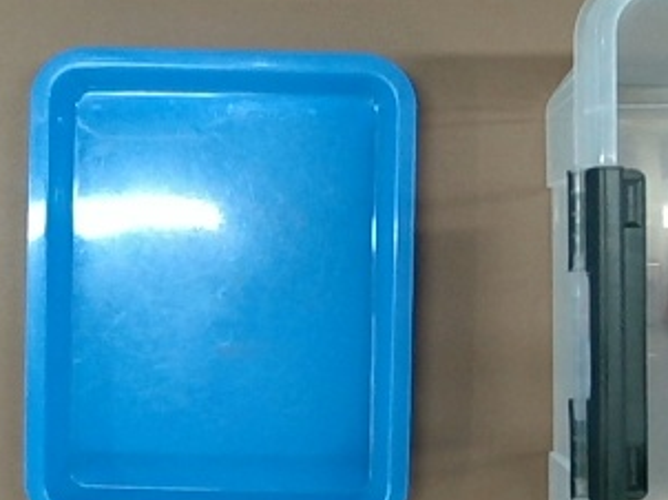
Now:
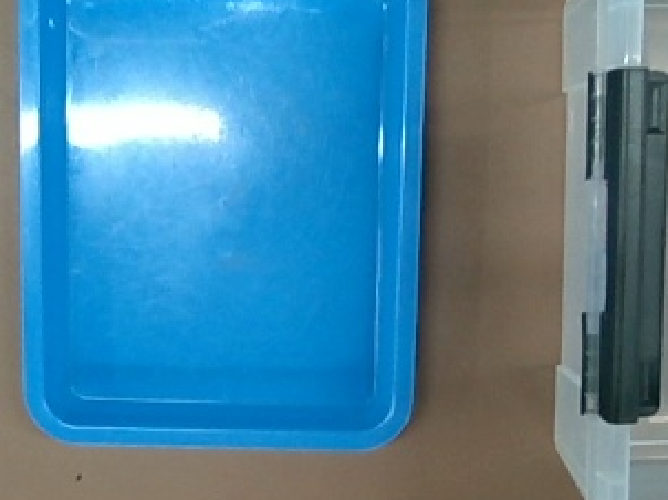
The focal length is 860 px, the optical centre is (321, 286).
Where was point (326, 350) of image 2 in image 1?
[322, 437]
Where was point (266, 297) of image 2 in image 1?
[263, 385]
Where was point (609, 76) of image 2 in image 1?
[587, 174]
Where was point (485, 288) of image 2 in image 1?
[477, 376]
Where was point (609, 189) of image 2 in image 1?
[590, 279]
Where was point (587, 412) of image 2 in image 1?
[577, 497]
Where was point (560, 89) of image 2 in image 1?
[545, 185]
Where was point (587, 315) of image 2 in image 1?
[573, 401]
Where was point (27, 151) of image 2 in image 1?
[34, 243]
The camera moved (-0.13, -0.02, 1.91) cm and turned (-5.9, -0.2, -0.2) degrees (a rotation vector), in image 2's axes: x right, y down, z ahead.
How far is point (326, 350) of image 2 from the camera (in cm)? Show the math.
Match in image 1: (322, 437)
Lens distortion: small
Corrected for the turn = (322, 437) rotated by (5.9, 0.2, 0.2) degrees = (325, 347)
Shift in y = 347 - 350 = -3 px, too small to triangulate
Estimated depth ≈ 61.3 cm
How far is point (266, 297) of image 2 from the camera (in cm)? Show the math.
Match in image 1: (263, 385)
Lens distortion: small
Corrected for the turn = (263, 385) rotated by (5.9, 0.2, 0.2) degrees = (266, 296)
Shift in y = 296 - 297 = -1 px, too small to triangulate
Estimated depth ≈ 60.8 cm
